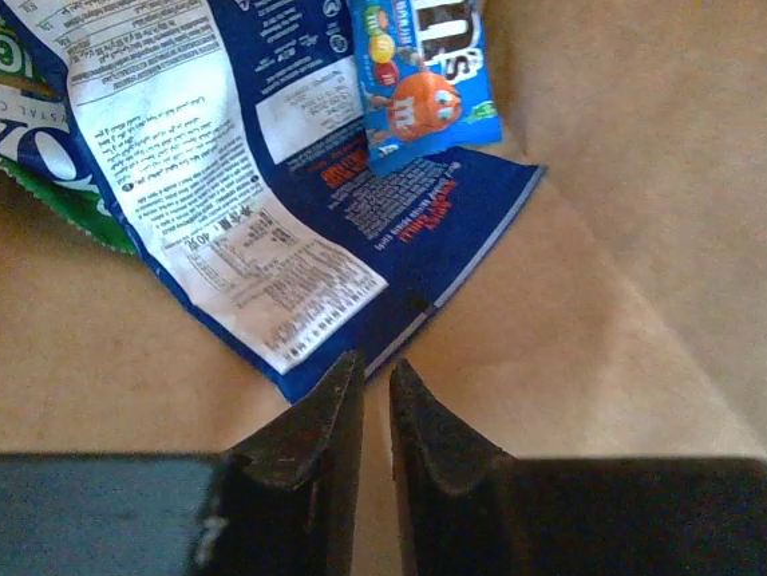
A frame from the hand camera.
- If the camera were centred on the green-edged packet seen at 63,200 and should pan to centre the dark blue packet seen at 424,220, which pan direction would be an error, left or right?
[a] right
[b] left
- [b]
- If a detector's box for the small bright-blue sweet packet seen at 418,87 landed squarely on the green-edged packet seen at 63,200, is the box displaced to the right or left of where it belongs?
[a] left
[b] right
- [a]
